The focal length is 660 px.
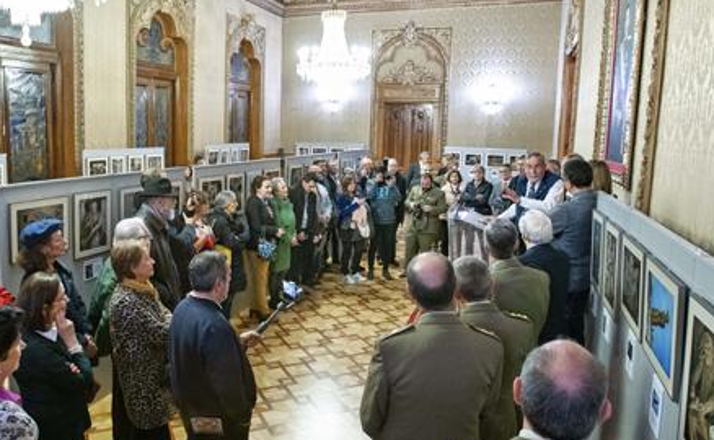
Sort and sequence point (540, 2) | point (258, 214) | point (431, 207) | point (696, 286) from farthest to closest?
point (540, 2)
point (431, 207)
point (258, 214)
point (696, 286)

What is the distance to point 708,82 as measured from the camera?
8.82ft

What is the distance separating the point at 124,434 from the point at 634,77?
3.81m

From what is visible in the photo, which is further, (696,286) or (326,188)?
(326,188)

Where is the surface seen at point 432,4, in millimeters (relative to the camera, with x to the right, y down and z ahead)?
(1569, -4514, 14245)

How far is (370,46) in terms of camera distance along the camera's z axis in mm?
14787

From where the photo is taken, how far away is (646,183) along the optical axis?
3.66 meters

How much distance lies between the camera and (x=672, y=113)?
329cm

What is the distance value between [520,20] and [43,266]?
1202 cm

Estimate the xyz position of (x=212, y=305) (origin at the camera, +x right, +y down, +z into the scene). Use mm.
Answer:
(-672, 398, 3022)

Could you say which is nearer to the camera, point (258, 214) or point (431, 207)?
point (258, 214)

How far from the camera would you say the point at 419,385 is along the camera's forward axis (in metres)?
2.49

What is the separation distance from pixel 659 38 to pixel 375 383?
7.96 feet

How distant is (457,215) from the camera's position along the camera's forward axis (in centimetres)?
807

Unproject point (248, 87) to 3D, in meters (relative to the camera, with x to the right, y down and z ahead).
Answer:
(-2.38, -2.89, 14.48)

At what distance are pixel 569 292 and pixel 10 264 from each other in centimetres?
383

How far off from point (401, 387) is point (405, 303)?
6.08 m

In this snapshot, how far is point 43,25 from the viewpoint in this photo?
8899 mm

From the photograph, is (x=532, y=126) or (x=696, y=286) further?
(x=532, y=126)

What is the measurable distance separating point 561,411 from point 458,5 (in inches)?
535

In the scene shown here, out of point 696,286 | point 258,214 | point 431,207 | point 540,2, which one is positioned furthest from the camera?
point 540,2

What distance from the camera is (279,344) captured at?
678 centimetres

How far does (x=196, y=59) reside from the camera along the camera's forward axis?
12083 millimetres
